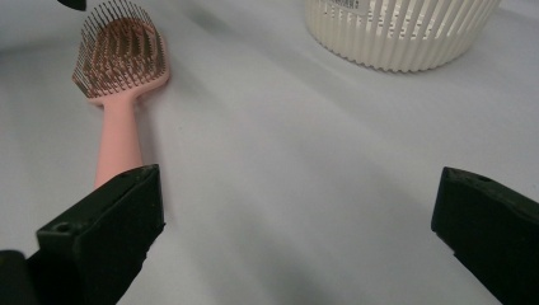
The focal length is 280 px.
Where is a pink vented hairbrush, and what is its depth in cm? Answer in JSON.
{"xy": [122, 62], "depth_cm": 24.2}
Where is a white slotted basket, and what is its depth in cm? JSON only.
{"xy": [395, 34], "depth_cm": 19.0}
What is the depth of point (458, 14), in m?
0.18
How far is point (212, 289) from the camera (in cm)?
14.0
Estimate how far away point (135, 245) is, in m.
0.07
